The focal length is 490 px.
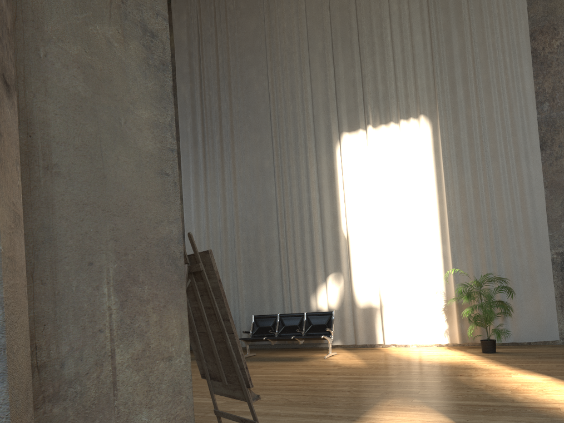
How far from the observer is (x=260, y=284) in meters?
10.8

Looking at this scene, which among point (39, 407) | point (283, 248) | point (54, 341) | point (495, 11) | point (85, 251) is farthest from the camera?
point (283, 248)

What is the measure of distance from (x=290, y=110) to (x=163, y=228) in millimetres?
8601

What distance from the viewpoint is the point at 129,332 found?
2.40 metres

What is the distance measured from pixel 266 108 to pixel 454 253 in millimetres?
5192

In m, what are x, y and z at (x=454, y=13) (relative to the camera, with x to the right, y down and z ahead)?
(3.20, -3.63, 9.64)

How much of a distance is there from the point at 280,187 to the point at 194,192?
2.29 m

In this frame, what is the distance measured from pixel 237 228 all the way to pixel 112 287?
8899mm

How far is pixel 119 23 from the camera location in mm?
2731

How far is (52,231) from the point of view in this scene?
2.12 meters

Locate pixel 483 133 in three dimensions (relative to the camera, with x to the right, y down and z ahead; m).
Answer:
(3.64, -1.39, 9.09)

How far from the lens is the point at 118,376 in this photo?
7.51ft

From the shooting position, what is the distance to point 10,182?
1.27 meters

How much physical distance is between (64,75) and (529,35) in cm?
887

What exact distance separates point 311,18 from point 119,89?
9161 mm

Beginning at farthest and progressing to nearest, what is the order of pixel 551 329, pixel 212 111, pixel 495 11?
pixel 212 111, pixel 495 11, pixel 551 329

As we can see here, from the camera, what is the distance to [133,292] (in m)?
2.47

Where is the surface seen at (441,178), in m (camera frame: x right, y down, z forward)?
(3.01, -0.60, 9.35)

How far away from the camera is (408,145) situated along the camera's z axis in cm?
973

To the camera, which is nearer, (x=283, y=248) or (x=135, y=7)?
(x=135, y=7)

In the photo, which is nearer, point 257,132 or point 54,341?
point 54,341

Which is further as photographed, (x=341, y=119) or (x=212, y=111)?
(x=212, y=111)

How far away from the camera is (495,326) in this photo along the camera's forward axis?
8.55 m
